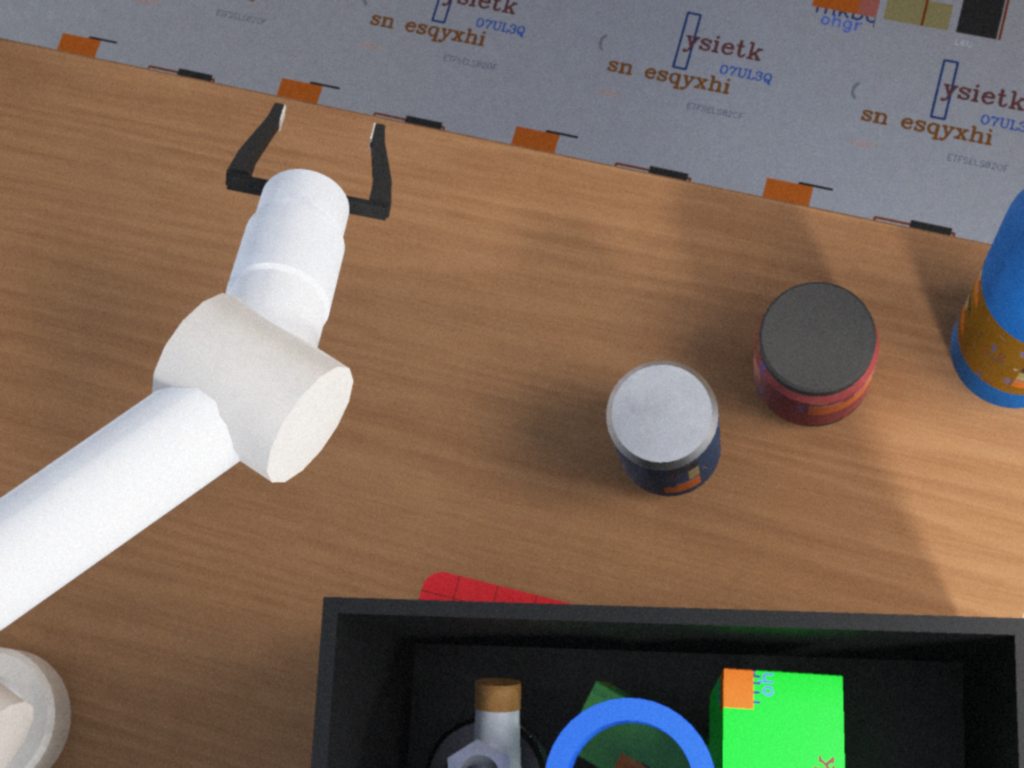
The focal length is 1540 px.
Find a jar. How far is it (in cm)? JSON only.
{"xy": [815, 354], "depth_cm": 102.1}
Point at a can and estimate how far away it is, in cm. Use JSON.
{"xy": [665, 427], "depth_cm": 101.0}
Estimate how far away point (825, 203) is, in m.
2.07
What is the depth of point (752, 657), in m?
1.07
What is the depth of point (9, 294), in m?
1.23
